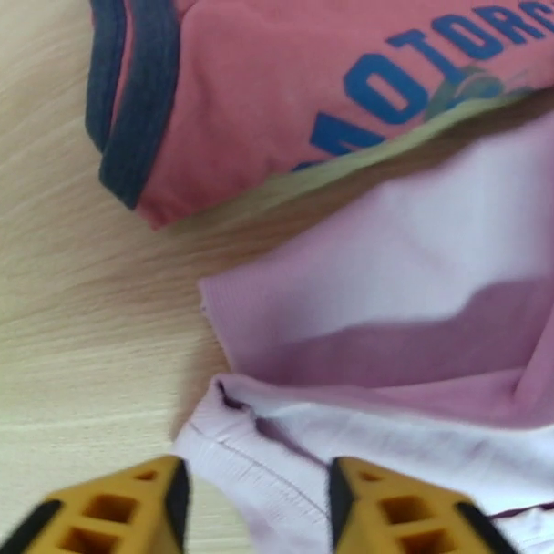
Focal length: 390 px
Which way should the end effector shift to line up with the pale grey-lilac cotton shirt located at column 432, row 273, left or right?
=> Right
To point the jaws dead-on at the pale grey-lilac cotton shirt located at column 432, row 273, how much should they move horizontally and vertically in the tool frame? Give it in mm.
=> 57 millimetres right, 34 millimetres up
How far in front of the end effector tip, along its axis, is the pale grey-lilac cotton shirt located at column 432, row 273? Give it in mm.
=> 48 millimetres
